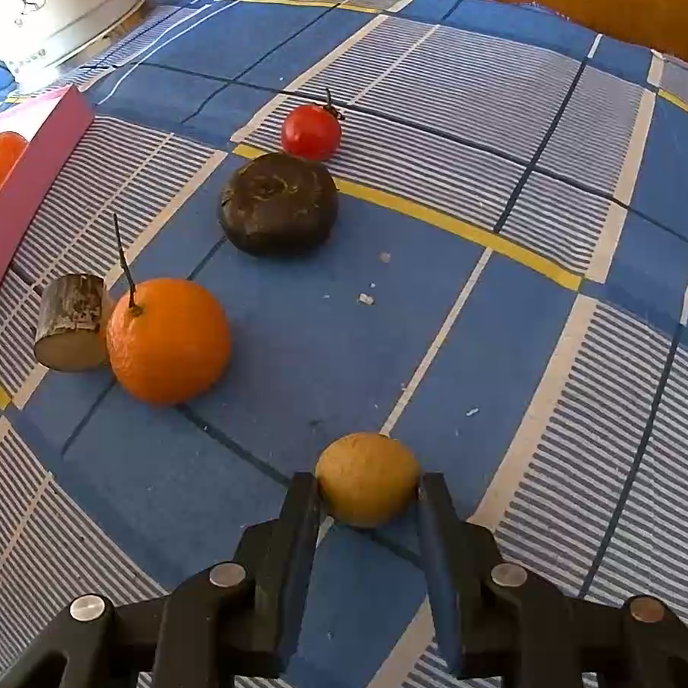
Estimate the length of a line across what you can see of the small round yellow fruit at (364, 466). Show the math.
Physical size ≈ 2.5 cm
Edges: (349, 433), (389, 521)
Size in pixels = √((389 - 349)² + (521 - 433)²) = 97 px
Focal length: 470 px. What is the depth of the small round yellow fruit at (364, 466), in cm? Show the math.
Depth = focal length × physical size / size in pixels = 470 × 2.5 / 97 = 12.1 cm
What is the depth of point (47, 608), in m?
0.119
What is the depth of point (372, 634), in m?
0.114
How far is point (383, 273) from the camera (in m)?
0.162
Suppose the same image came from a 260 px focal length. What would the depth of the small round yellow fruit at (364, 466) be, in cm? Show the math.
Depth = focal length × physical size / size in pixels = 260 × 2.5 / 97 = 6.7 cm
